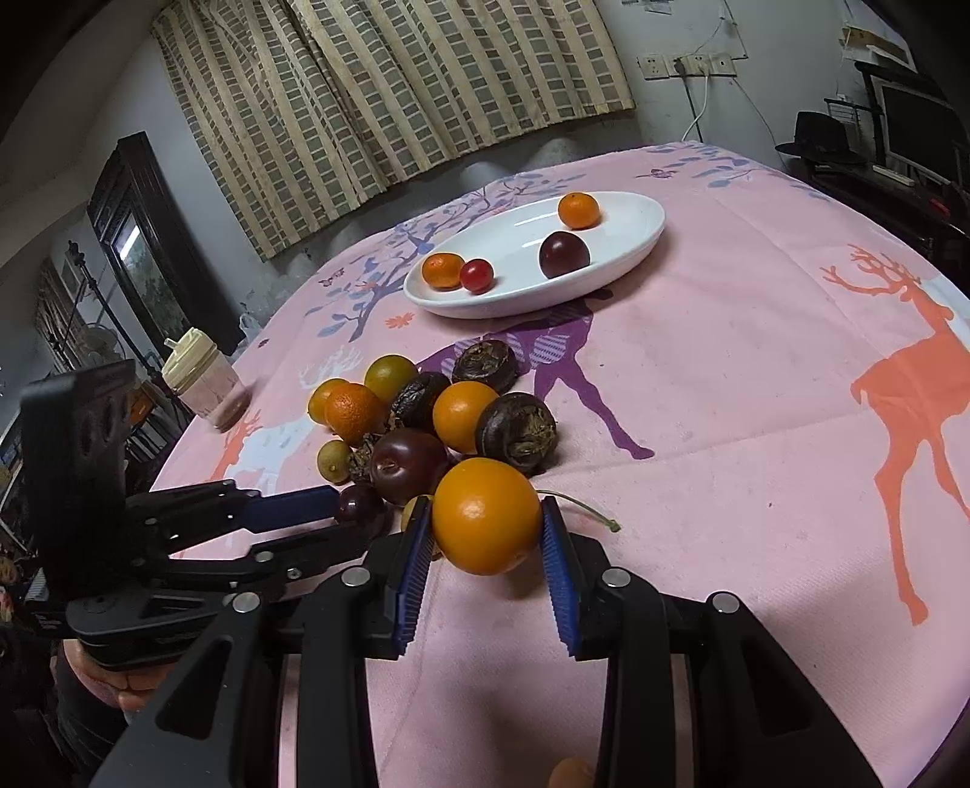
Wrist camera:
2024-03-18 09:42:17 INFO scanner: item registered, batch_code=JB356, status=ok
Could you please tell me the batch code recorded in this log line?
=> JB356
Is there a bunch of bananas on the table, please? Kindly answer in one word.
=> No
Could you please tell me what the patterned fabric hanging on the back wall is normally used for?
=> Covering a window
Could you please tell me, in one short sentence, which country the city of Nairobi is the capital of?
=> Nairobi is the capital of Kenya.
Any idea how far the big orange near (487, 525) is from the cream lid near (190, 353)?
=> approximately 426 mm
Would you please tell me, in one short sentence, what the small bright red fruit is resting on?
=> The small bright red fruit is on the white plate.
Any idea how wide the big orange near (487, 525) is?
=> approximately 33 mm
Order the cream lid near (190, 353) and the big orange near (487, 525) by distance to the camera: which is closest?
=> the big orange
